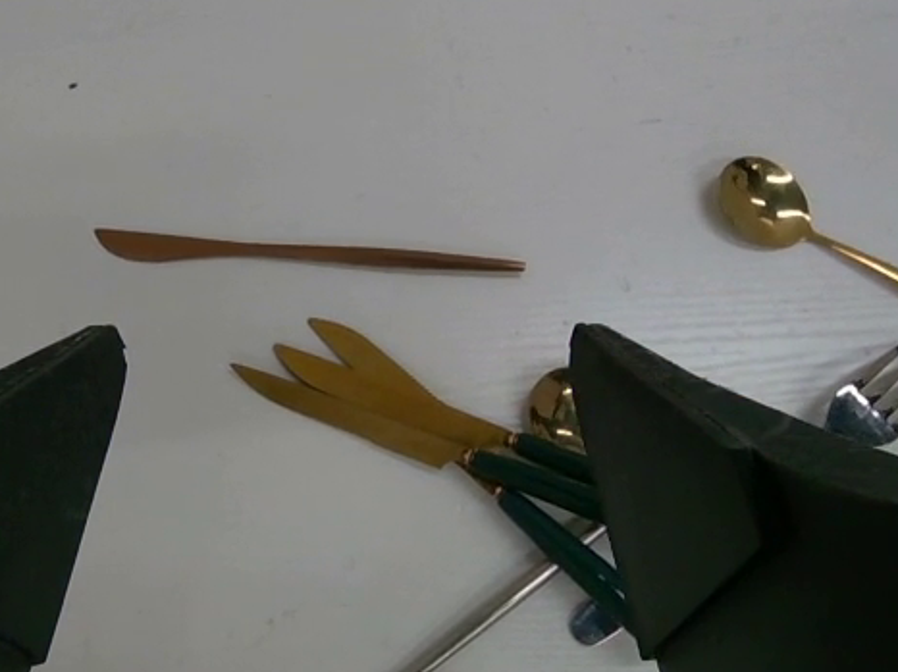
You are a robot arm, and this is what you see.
How far should the end effector advance along its axis to be level with the copper knife, in m?
=> 0.149 m
In which direction and by how much should the end effector translate sideways to align with the silver fork, in m?
=> 0.216 m to the right
gripper to the gold spoon: go left or go right?
=> Right
Quick check: fingertips to the silver fork, along the approach axis, how far, in m?
=> 0.065 m
can u tell if the copper knife is left or right of gripper
=> Left
